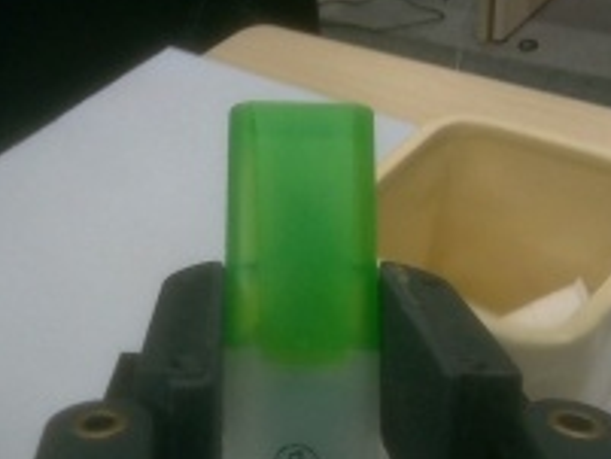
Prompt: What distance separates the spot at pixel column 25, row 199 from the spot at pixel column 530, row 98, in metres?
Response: Just about 0.35 m.

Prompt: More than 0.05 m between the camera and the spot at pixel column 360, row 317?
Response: yes

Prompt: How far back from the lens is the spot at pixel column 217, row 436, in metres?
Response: It's 0.07 m away.

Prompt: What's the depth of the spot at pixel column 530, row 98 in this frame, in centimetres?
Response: 47 cm.

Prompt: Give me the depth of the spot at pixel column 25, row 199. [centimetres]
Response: Approximately 43 cm.

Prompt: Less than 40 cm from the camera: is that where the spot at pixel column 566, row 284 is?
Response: yes

